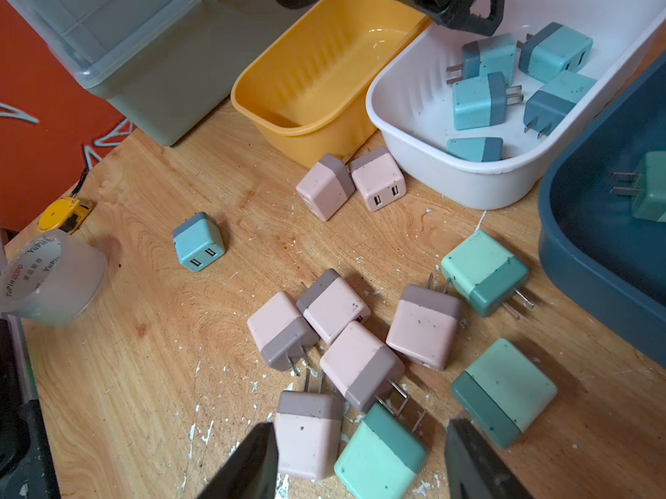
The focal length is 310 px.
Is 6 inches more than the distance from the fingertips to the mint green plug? yes
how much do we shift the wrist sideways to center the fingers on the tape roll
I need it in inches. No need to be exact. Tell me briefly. About 13 inches to the left.
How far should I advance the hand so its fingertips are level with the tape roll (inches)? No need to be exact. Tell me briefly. 9 inches more.
